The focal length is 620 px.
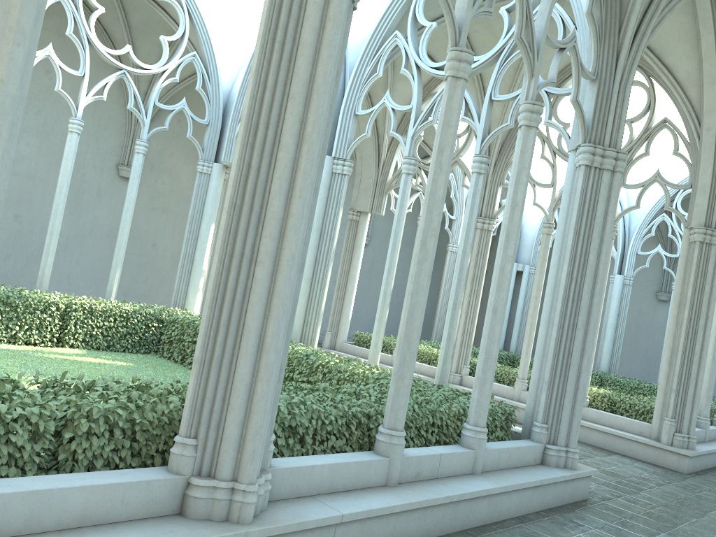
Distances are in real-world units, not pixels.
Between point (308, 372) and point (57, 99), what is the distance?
10.4 meters

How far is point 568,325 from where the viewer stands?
713 cm

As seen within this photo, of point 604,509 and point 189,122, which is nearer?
point 604,509

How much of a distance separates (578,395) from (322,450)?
3.34 metres

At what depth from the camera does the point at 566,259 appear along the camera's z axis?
7.16 meters

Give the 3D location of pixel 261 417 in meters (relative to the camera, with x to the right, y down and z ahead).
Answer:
(-0.59, 0.91, 3.80)

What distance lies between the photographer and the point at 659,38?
10.6 metres

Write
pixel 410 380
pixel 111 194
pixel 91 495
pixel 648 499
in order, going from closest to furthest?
pixel 91 495 < pixel 410 380 < pixel 648 499 < pixel 111 194

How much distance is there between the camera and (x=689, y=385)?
10.4 m

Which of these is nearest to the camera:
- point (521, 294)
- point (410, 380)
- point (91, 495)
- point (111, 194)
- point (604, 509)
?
point (91, 495)

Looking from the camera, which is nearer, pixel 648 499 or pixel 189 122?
pixel 648 499

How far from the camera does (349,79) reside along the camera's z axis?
34.2ft

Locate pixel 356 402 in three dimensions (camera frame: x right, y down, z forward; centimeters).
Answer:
(-1, 124, 576)

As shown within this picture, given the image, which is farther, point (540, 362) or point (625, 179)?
point (625, 179)

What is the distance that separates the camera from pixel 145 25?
14924 millimetres

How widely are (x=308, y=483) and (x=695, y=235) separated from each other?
8.84m

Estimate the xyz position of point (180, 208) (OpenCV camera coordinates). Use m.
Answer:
(-5.01, -1.70, 17.45)

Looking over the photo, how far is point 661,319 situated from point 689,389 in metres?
13.7

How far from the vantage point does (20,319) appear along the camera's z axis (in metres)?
9.92

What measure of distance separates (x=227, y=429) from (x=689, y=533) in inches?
216

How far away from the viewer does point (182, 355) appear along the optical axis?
11.2 m

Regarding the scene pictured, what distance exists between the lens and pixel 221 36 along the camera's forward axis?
1439cm

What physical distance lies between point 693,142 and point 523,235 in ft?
38.7
